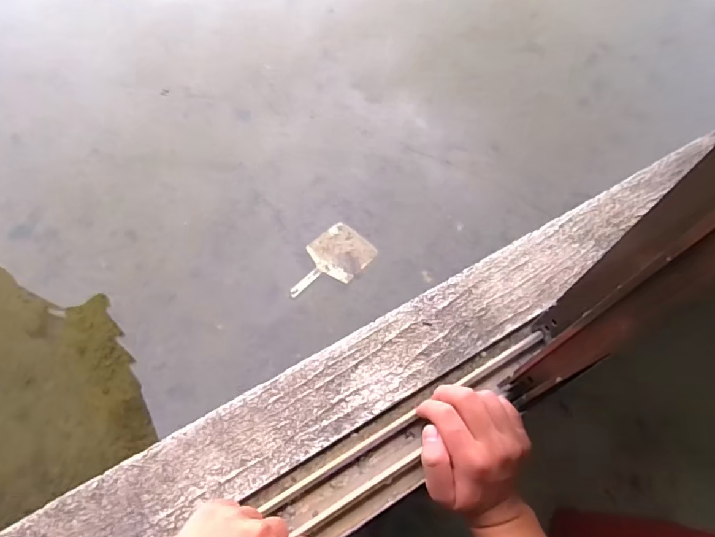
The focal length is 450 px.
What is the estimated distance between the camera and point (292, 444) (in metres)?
0.46

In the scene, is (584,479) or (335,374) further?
(584,479)

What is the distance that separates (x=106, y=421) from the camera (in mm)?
1411

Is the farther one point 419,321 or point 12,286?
point 12,286

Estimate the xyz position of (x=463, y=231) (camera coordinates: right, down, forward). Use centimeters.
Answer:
(39.6, -14.2, 172.5)

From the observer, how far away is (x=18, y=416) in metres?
1.34

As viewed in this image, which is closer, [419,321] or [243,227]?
[419,321]

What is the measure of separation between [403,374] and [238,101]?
1859 millimetres

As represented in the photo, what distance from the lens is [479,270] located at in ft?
1.83

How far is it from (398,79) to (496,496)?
2164mm

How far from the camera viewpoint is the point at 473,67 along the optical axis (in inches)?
87.20

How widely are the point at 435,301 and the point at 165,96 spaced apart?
1.89 m

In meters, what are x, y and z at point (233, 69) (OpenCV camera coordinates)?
(-0.594, -0.955, 2.104)

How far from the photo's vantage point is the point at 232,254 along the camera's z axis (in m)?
1.67

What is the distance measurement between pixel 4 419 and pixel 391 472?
1450 millimetres

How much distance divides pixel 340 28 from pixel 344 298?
1514 millimetres

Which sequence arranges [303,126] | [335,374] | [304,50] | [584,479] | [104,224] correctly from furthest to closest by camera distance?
[304,50] → [303,126] → [104,224] → [584,479] → [335,374]

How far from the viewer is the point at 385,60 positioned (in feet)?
7.46

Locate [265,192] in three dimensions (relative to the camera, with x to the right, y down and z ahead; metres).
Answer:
(-0.375, -0.312, 1.799)

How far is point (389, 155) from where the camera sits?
6.259ft

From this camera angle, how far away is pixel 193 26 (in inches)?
90.63

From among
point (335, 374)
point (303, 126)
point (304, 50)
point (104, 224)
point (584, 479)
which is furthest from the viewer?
point (304, 50)

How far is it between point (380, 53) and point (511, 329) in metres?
2.12
